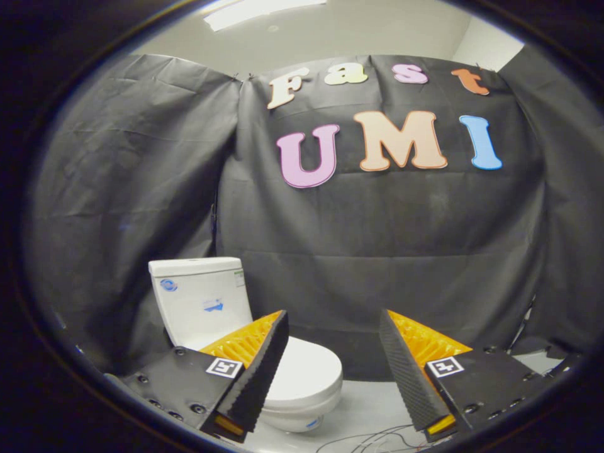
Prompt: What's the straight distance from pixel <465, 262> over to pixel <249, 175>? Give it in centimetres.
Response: 102.8

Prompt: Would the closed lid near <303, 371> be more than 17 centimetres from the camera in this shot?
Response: Yes.

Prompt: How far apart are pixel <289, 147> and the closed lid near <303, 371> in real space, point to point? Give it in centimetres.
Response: 93.5

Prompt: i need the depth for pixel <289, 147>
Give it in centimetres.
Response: 86.3

